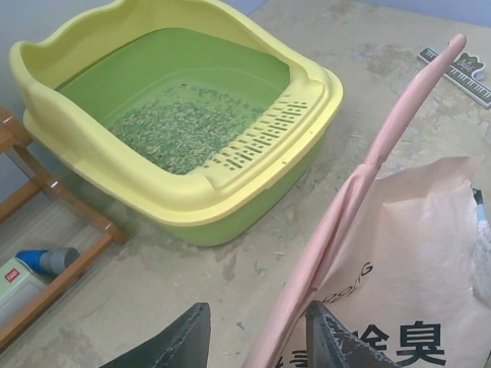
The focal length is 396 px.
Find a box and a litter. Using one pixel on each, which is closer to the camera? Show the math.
Box: at (183, 194), depth: about 36.2 cm
Litter: at (178, 119), depth: about 57.0 cm
Comparison: 36.2 < 57.0
Closer to the camera: box
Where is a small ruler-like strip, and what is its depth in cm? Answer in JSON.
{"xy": [467, 73], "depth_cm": 55.1}
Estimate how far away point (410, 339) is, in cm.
18.5
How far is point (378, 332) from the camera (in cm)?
18.5
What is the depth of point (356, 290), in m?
0.173
